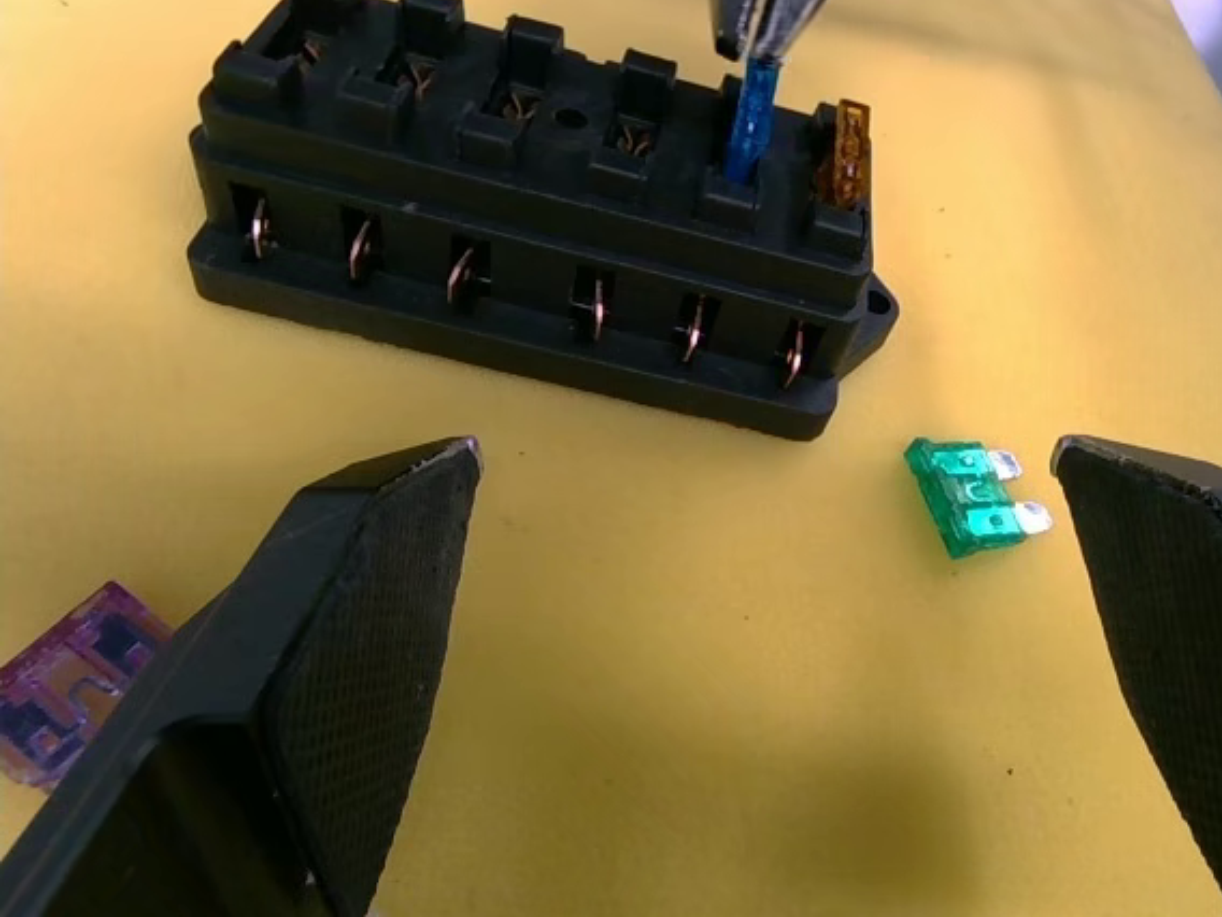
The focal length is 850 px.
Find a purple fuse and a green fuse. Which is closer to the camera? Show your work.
Purple fuse: at (59, 689), depth ≈ 8.5 cm
Green fuse: at (962, 476), depth ≈ 12.1 cm
Comparison: 8.5 < 12.1
Closer to the camera: purple fuse
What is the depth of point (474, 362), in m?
0.125
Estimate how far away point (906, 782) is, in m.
0.097
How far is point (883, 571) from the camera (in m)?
0.114
